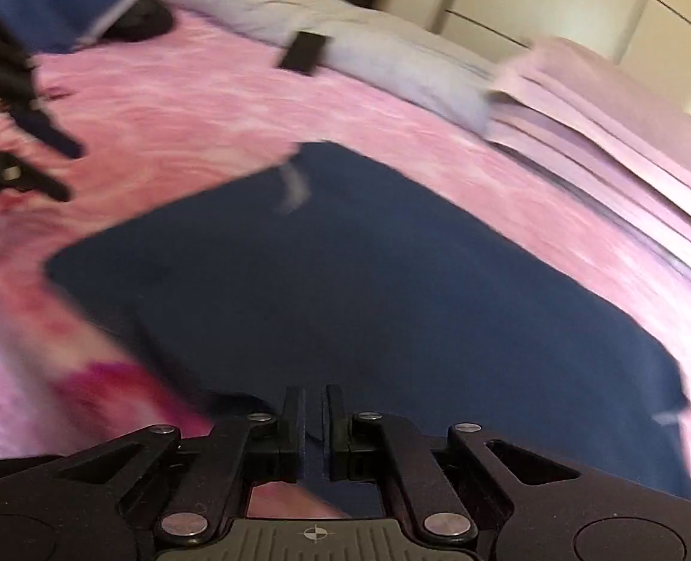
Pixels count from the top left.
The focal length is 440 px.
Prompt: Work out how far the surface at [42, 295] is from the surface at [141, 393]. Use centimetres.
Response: 9.9cm

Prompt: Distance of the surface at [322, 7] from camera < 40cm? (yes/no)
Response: No.

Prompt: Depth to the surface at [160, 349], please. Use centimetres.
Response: 22.8cm.

